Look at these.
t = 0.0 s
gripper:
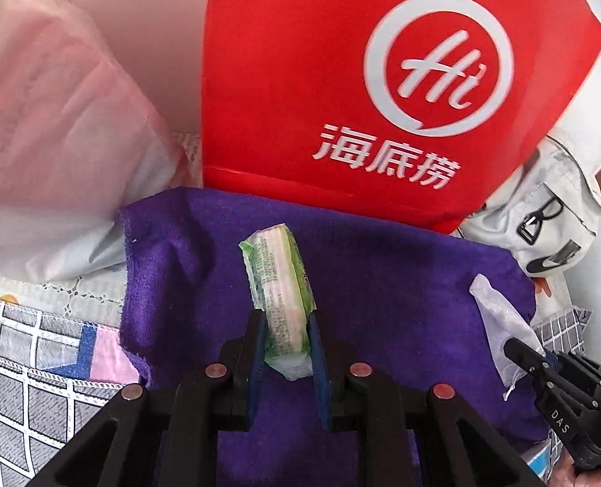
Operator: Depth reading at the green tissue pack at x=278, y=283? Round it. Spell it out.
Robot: twelve centimetres
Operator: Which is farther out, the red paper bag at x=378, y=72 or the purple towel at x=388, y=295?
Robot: the purple towel
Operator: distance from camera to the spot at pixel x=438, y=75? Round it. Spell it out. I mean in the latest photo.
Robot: ten centimetres
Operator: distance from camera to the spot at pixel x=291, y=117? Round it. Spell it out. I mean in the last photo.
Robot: thirteen centimetres
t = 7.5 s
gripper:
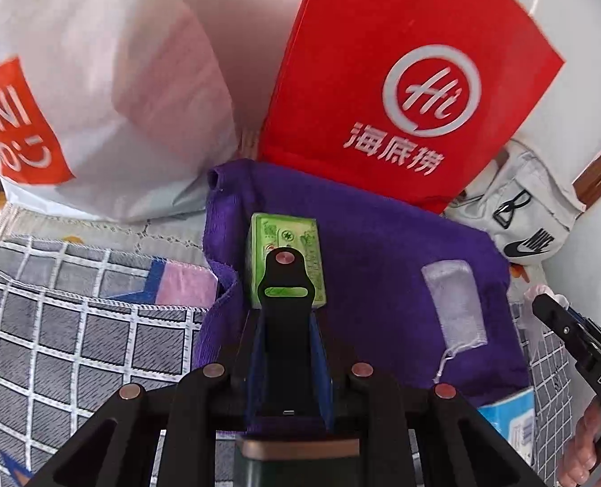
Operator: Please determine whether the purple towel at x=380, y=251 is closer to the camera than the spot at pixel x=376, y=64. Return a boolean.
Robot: false
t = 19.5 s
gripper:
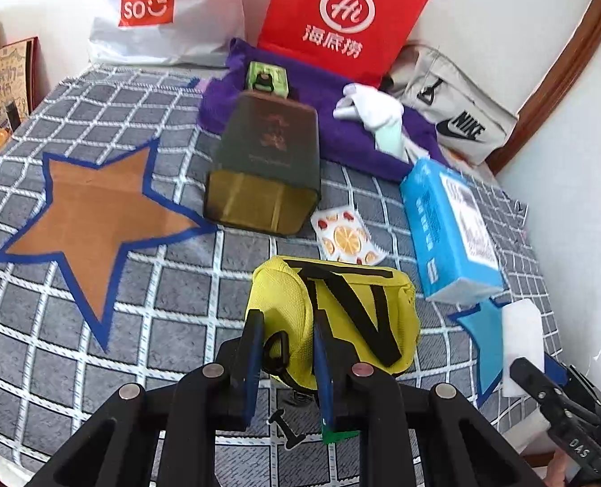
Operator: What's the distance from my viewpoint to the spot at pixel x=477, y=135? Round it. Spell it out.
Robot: forty-seven centimetres
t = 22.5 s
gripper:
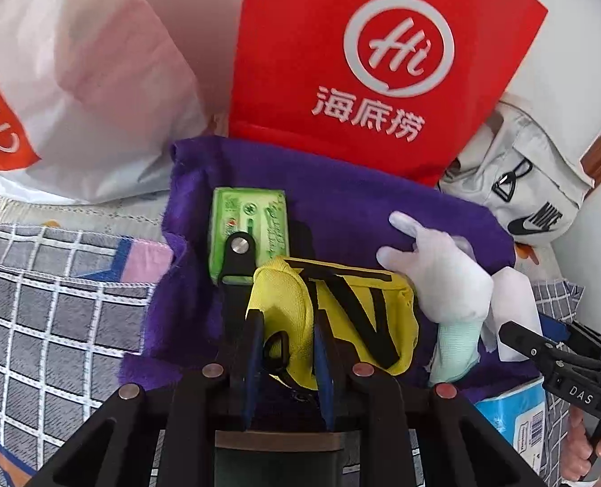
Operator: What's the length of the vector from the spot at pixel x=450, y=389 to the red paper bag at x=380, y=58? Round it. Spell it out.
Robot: twenty centimetres
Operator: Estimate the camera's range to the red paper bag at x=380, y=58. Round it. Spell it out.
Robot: sixteen centimetres
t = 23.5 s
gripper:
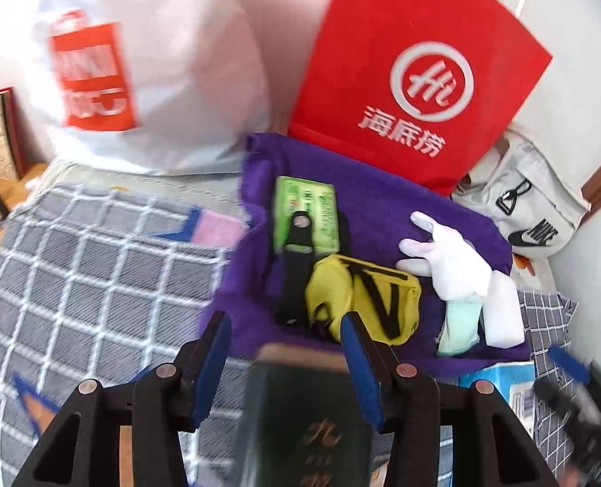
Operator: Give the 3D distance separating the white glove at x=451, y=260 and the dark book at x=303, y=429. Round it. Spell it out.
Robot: nineteen centimetres
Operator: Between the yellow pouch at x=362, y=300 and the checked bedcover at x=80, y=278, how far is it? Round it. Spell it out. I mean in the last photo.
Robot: twenty-four centimetres
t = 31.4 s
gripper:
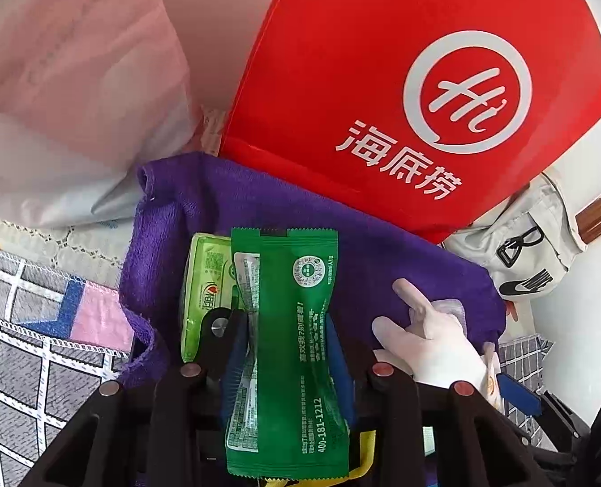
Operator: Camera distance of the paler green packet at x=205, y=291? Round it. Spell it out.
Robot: fourteen centimetres
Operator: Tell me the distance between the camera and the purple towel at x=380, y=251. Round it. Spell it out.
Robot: twenty-two centimetres
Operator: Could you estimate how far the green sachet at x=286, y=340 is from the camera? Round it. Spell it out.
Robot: twelve centimetres
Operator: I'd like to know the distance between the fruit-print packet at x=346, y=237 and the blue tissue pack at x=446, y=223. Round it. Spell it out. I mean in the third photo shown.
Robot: ten centimetres
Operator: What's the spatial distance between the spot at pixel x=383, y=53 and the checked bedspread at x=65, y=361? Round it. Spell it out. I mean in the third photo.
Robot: fifty-five centimetres
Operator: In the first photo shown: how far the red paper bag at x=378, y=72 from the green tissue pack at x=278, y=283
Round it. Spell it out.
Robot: eleven centimetres
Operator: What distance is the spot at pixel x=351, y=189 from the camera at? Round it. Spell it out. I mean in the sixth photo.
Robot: nineteen centimetres
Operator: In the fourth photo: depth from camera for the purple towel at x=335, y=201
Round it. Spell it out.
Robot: twenty-five centimetres
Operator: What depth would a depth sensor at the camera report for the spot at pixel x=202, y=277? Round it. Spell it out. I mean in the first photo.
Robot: sixteen centimetres
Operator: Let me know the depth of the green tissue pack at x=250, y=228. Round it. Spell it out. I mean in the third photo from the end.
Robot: nineteen centimetres
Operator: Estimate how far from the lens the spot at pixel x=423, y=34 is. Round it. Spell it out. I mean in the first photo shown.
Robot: nine centimetres
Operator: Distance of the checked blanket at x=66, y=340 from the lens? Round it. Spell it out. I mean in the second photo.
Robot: fourteen centimetres
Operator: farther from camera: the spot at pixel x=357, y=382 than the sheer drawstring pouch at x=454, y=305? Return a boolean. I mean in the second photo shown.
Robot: false
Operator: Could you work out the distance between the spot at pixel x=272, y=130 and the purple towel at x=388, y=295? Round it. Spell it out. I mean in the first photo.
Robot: fifteen centimetres
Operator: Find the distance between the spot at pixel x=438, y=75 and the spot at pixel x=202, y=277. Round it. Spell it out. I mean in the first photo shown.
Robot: eighteen centimetres
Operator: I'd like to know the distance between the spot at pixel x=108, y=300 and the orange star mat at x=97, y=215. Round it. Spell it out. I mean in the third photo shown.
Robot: seven centimetres
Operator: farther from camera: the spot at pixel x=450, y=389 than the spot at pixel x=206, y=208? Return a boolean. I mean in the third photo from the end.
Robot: false
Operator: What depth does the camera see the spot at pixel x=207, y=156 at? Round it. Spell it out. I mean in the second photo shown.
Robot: nineteen centimetres
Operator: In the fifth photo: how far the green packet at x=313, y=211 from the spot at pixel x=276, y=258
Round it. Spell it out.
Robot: five centimetres
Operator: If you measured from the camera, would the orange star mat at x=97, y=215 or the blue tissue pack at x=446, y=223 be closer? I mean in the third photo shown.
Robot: the orange star mat
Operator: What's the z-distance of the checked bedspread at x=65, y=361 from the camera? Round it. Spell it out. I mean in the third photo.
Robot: twelve centimetres
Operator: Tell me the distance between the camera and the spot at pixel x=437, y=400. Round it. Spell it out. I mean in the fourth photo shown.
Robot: six centimetres
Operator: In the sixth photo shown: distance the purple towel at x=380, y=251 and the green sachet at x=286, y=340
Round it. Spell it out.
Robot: thirteen centimetres
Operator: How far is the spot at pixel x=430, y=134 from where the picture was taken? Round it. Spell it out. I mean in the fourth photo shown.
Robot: twenty-two centimetres
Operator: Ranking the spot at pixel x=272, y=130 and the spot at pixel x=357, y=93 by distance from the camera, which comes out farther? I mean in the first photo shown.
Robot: the spot at pixel x=272, y=130
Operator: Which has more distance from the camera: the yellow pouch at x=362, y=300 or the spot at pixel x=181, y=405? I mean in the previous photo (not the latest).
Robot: the yellow pouch at x=362, y=300
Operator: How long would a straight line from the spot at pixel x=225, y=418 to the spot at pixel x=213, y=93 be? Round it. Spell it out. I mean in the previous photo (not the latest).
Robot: twenty-three centimetres
